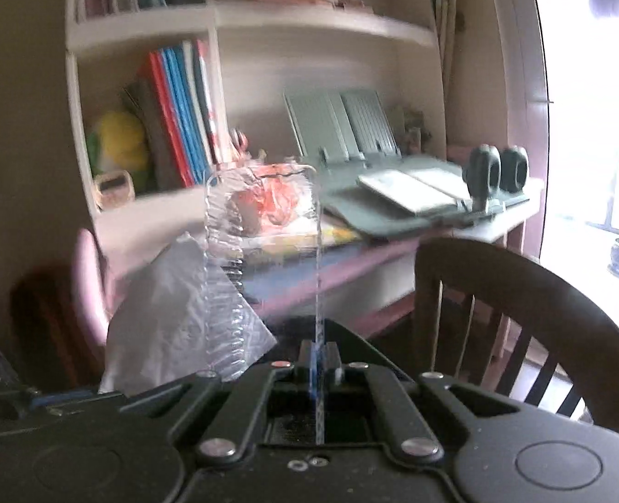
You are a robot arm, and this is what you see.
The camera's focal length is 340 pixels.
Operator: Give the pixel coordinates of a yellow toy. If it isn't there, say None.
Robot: 118,145
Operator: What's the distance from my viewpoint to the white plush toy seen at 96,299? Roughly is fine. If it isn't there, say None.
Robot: None
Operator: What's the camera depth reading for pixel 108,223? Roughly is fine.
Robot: It's 56 cm away.
